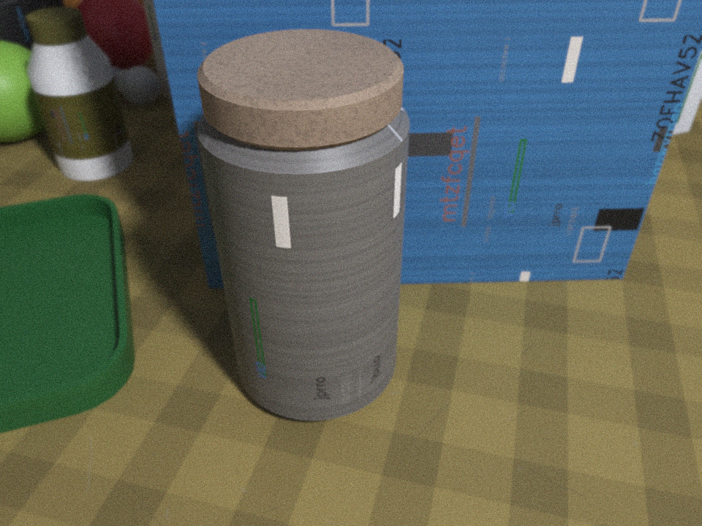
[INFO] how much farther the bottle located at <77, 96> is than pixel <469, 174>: 3.5 in
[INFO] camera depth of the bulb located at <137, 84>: 18.6 in
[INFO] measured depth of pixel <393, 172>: 7.6 in
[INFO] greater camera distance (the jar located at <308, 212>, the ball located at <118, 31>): The ball
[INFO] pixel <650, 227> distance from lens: 14.2 in
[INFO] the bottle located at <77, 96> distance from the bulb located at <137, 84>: 4.3 in
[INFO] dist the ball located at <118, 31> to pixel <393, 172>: 15.7 in
